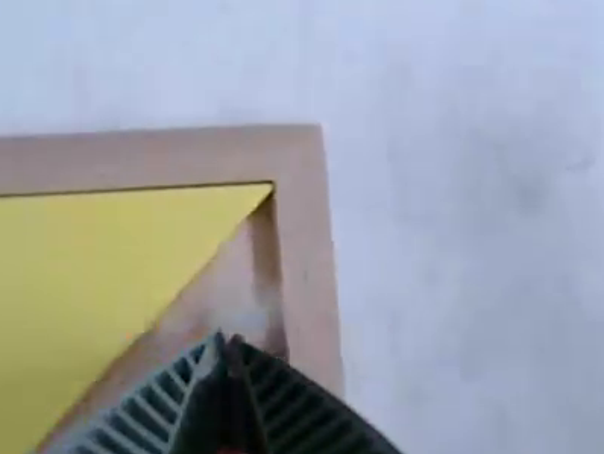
[request] Distance of the spot at pixel (x=229, y=447) from the lens? Use a full sentence.
[reply] The photo places the spot at pixel (x=229, y=447) at a depth of 12.1 centimeters.
[request] Distance of the spot at pixel (x=352, y=246) from the lens? Use a full sentence.
[reply] The photo places the spot at pixel (x=352, y=246) at a depth of 13.2 centimeters.
[request] Distance of the spot at pixel (x=251, y=287) from the lens? Use a full sentence.
[reply] The photo places the spot at pixel (x=251, y=287) at a depth of 12.8 centimeters.
